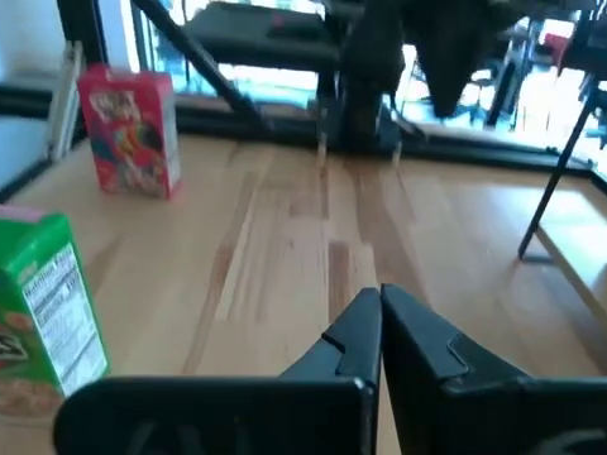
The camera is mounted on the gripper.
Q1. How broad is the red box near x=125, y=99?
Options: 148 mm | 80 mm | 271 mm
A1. 80 mm

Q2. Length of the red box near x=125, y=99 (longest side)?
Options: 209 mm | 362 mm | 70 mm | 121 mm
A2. 121 mm

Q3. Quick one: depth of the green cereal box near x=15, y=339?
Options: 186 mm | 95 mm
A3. 186 mm

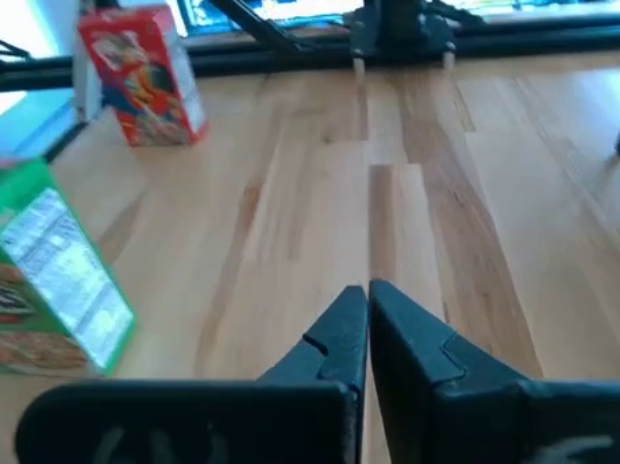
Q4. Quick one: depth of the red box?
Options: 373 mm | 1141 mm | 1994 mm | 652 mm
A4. 373 mm

